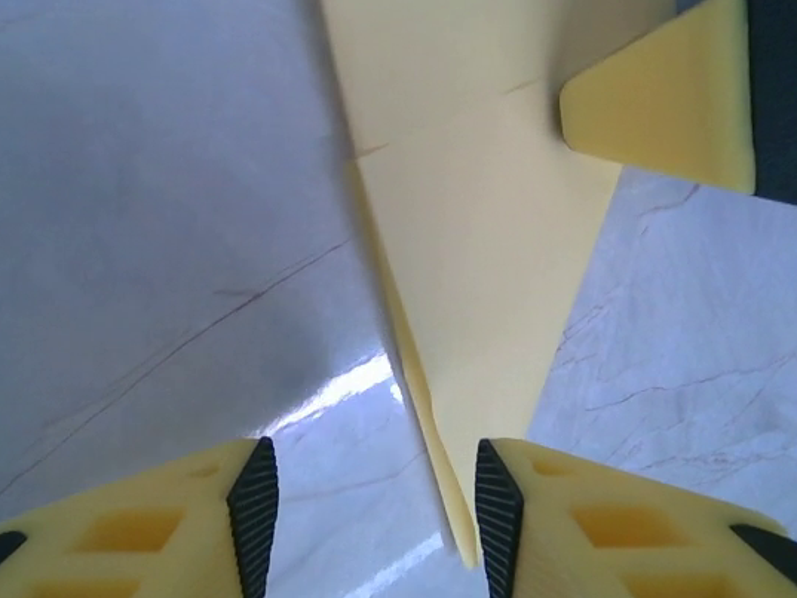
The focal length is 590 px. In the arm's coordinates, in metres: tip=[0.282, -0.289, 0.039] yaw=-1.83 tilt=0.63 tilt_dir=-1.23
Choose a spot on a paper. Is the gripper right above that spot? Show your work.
Paper: at (486, 224)
Spot straight below the gripper: (316, 422)
Error right in the image ≈ 0.039 m
Error up in the image ≈ 0.036 m
Image right, in the arm's axes = (cos(yaw), sin(yaw)) = (cos(-1.83), sin(-1.83)) = (-0.256, -0.967)
Image up, in the arm's axes = (-sin(yaw), cos(yaw)) = (0.967, -0.256)
Move = error right * image right + error up * image up = 0.039 * (-0.256, -0.967) + 0.036 * (0.967, -0.256) = (0.025, -0.047) m
Target = tip + move = (0.282, -0.289) + (0.025, -0.047) = (0.307, -0.336) m
Distance to move = sqrt(0.025^2 + (-0.047)^2) = 0.053 m
Lined up (within 0.02 m)? 0.053 >= 0.02, so no
